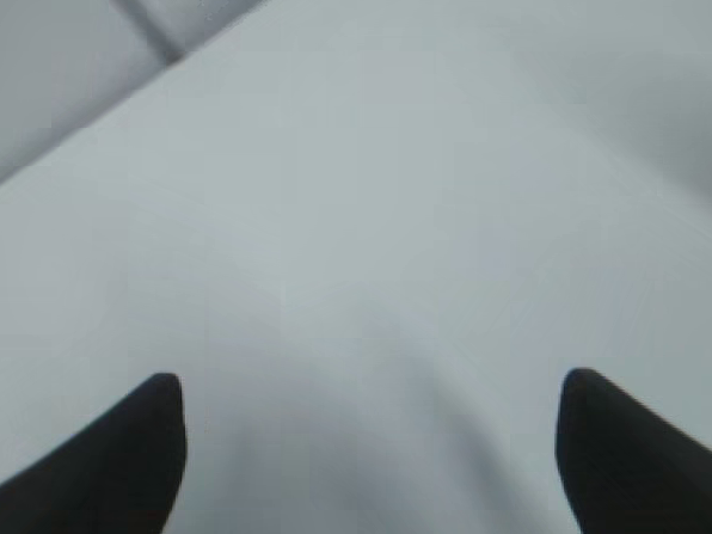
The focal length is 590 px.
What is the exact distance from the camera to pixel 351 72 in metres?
0.301

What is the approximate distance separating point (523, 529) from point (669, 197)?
0.439 ft

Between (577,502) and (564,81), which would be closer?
(577,502)

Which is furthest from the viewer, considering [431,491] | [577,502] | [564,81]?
[564,81]

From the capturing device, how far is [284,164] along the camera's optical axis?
28.2cm

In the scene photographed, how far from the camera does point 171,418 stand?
4.44 inches

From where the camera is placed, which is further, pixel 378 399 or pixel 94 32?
pixel 94 32

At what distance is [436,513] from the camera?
0.197 metres

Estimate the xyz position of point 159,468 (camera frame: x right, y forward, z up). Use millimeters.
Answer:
(-35, 108, -36)

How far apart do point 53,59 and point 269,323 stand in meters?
0.188

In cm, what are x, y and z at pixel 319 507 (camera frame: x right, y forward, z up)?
(-1.2, 20.7, -8.2)

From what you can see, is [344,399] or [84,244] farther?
[84,244]

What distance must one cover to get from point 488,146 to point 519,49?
59 millimetres

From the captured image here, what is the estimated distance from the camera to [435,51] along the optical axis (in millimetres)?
293

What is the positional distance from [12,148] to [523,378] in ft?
0.949

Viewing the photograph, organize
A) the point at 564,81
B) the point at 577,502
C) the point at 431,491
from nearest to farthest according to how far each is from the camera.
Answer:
the point at 577,502 → the point at 431,491 → the point at 564,81

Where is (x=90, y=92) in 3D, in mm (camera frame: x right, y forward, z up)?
(-148, 327, 98)

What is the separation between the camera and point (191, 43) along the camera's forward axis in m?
0.349

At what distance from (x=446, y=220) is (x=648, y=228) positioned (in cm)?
7.6

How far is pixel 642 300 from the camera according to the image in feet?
0.693

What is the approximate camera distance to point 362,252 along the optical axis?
24.9cm

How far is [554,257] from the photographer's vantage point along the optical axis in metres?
0.227

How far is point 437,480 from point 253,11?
28.2 centimetres
